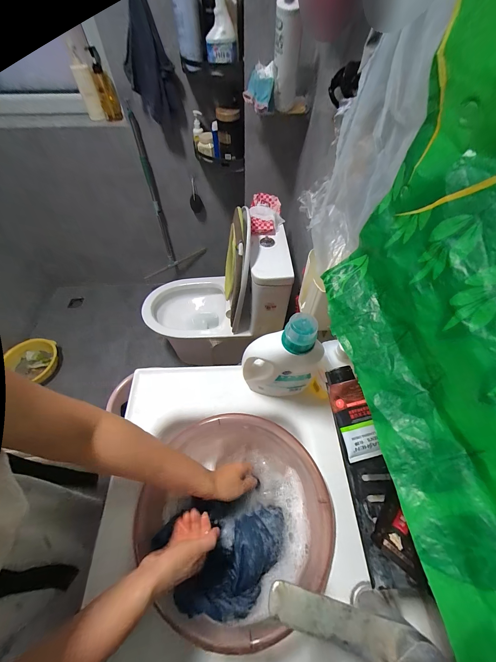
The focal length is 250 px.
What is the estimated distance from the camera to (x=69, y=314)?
5.172ft

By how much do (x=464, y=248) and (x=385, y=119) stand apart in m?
0.10

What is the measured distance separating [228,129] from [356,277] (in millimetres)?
1004

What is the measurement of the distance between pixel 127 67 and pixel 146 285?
1.03 m

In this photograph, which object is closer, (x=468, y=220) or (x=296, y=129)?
(x=468, y=220)

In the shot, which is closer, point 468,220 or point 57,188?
point 468,220

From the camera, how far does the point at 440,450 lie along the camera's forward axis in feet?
0.39

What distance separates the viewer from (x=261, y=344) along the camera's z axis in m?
0.43

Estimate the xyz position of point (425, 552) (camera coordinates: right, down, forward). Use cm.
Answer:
(8.0, 9.9, 11.1)

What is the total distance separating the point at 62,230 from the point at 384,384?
6.035ft

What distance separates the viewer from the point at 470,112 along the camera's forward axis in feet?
0.34

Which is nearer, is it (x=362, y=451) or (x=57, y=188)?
(x=362, y=451)

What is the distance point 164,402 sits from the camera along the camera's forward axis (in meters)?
0.54

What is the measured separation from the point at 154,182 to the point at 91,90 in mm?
335

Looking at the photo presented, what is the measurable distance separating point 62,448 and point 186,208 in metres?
1.21

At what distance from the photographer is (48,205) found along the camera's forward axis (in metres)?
1.32

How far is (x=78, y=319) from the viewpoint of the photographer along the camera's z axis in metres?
1.57

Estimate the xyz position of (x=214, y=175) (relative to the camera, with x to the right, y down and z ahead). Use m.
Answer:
(-0.143, -0.667, 1.055)

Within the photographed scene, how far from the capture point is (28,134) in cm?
103.4

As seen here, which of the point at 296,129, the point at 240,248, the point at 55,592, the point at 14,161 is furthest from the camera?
the point at 14,161

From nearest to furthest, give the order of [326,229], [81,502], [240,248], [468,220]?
[468,220], [326,229], [81,502], [240,248]

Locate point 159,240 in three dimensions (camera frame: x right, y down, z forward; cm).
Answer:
(-50.6, -52.2, 141.5)

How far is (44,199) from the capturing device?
129.7cm
